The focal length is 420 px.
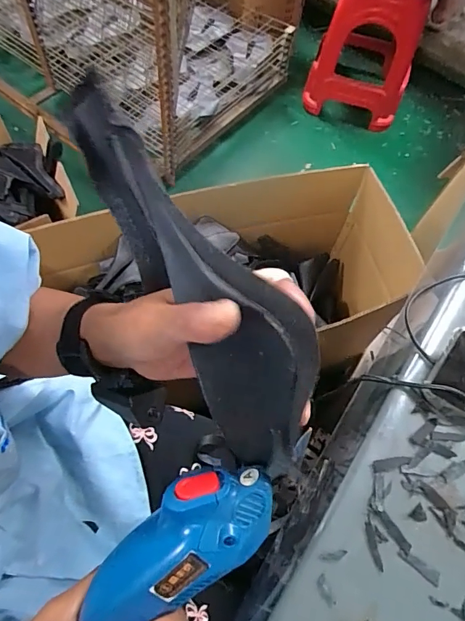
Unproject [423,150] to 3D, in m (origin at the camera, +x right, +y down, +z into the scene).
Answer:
(0.793, -0.663, 1.738)

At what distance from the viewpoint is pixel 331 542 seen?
1.179 ft

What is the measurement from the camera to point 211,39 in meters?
1.631

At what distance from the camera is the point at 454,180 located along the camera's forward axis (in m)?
1.101

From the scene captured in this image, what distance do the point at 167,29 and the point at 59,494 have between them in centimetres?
103.3

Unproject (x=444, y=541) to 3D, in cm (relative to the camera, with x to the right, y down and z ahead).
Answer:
(18.6, 20.2, 36.7)

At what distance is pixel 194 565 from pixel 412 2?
179.2 cm

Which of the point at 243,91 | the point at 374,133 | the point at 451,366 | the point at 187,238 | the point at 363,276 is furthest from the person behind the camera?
the point at 374,133

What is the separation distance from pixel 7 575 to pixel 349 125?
1889 mm

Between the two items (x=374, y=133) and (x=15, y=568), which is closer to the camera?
(x=15, y=568)

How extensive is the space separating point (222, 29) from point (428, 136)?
958mm

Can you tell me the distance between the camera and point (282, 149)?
5.685 feet

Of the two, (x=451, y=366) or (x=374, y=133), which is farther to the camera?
(x=374, y=133)

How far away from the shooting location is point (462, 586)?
1.160 ft

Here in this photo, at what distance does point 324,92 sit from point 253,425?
1.838m

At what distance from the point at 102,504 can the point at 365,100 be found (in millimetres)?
1756

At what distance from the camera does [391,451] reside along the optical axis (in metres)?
0.396

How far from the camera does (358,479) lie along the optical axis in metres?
0.385

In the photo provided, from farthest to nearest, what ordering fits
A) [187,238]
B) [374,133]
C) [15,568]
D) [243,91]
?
[374,133] → [243,91] → [15,568] → [187,238]

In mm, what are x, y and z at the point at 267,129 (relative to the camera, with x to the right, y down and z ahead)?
(146, -758, 1751)

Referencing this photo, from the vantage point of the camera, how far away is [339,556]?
0.354m

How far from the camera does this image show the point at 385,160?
1723 millimetres
